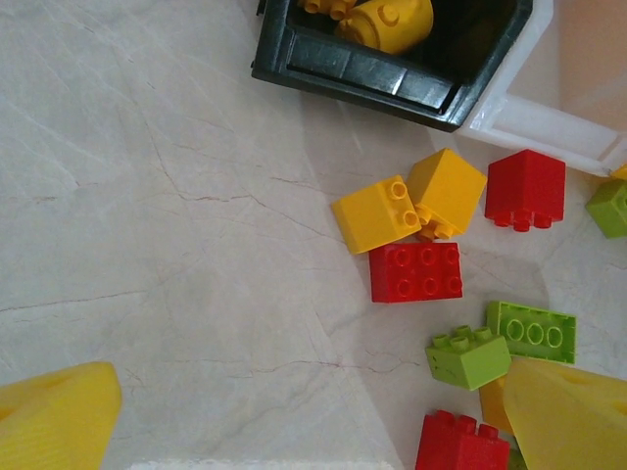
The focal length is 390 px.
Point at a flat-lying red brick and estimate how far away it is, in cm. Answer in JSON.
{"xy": [416, 270], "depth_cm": 20.9}
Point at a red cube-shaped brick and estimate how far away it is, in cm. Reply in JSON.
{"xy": [526, 186], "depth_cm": 22.7}
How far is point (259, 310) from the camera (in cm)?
20.0
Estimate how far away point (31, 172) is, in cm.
17.6
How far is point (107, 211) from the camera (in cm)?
18.4
